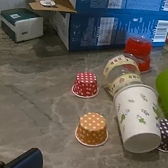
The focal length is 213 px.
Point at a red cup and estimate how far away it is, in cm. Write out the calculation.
Position in the image: (139, 52)
Opposite edges: (123, 52), (150, 54)
Span in pixels = sqrt((150 - 123)^2 + (54 - 52)^2) = 27 px
Actual span ≈ 6.1 cm
Distance = focal length * actual span / span in pixels = 213 * 6.1 / 27 = 48.1 cm
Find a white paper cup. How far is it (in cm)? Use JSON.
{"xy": [138, 119], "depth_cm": 27.8}
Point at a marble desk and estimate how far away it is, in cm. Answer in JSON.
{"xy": [2, 82], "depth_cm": 38.6}
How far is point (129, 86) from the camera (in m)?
0.313
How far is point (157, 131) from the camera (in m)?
0.274
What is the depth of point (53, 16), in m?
0.579
